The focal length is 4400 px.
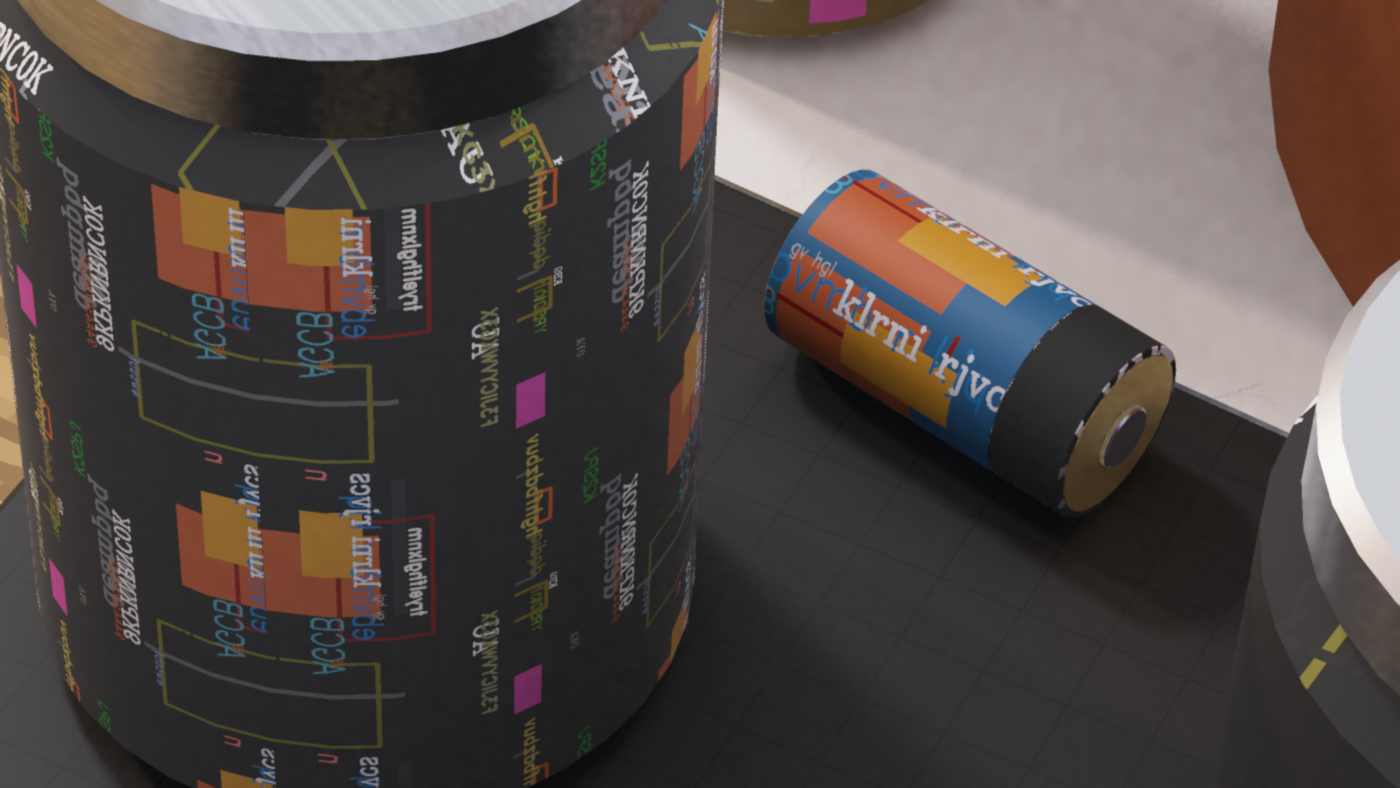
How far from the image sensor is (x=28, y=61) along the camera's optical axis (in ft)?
1.55

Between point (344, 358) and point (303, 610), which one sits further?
point (303, 610)

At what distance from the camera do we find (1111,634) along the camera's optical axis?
1.867 feet

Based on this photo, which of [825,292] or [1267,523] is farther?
[825,292]

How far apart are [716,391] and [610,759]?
0.07m

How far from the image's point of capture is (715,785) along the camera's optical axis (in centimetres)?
55.0

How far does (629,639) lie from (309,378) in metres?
0.07

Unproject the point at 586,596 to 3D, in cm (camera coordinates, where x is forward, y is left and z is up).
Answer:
(52.2, 1.3, -2.4)

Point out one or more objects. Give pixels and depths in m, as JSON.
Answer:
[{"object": "battery", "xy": [969, 342], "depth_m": 0.572}]

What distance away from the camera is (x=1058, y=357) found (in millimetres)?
568

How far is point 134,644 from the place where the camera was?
525 mm

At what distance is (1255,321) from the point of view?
23.92 inches

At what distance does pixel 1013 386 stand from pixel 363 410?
4.54 inches

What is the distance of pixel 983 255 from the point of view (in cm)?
58.0

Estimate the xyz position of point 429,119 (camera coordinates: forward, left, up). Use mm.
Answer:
(458, 28, 29)

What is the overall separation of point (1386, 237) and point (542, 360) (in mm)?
155

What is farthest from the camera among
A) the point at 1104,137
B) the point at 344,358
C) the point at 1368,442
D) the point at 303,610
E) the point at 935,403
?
the point at 1104,137

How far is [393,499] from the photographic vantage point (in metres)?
0.49
